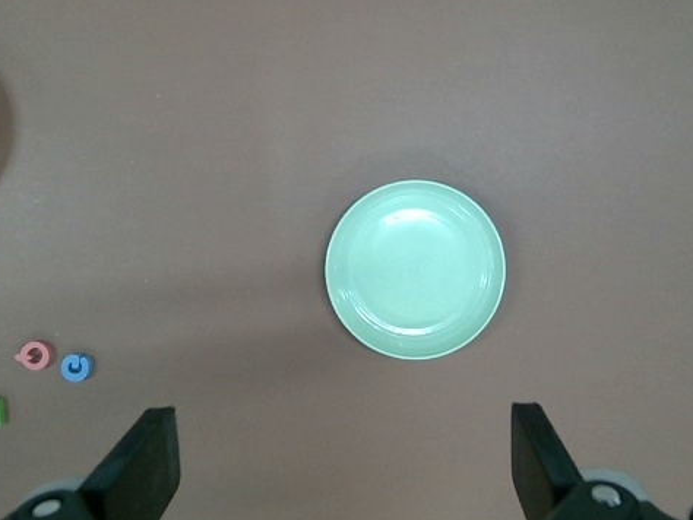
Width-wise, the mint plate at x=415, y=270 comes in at 0.20 metres.
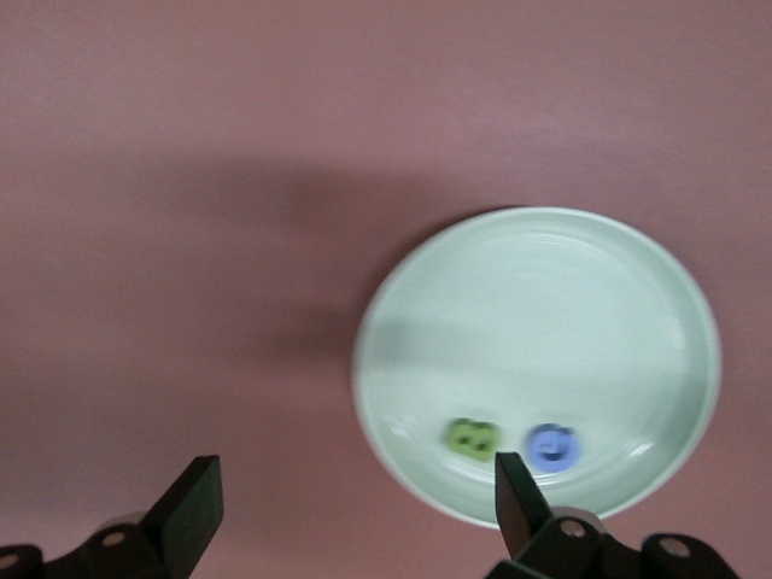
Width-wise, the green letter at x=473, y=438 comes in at 0.02 metres.
